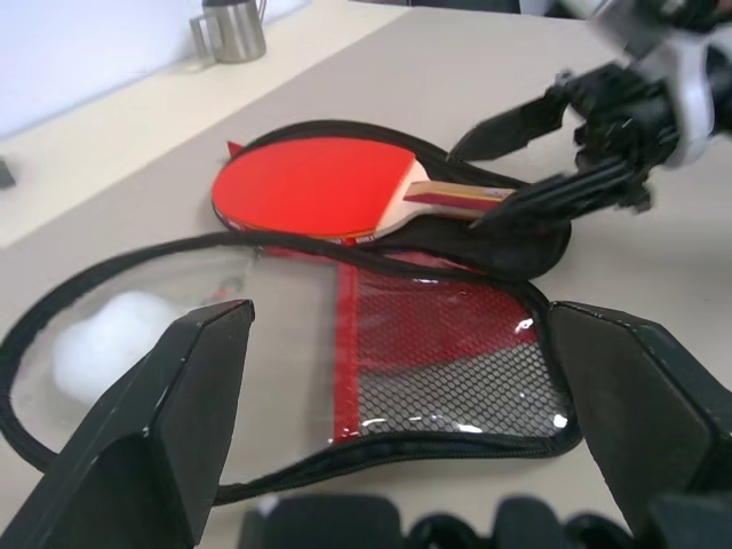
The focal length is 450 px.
Q: I'd like to know how much farther point column 68, row 109 is than point column 316, row 310 from where the camera is.
A: around 0.304 m
Q: Length of the straight line joining point column 316, row 310 and the open case at column 534, row 249?
A: around 0.146 m
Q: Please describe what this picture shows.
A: A robotic gripper at the right reaches toward the handle of a red table tennis paddle lying in an open black-edged case with a clear and mesh cover, while a white object lies at the left and a metal mug stands in the background on a light surface.
Q: Using depth, how far is point column 708, row 109 from point column 33, row 224?
A: around 0.498 m
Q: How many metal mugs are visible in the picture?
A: There is one metal mug.
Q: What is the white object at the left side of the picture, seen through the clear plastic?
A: It is a rounded, plain white object that resembles a ball.
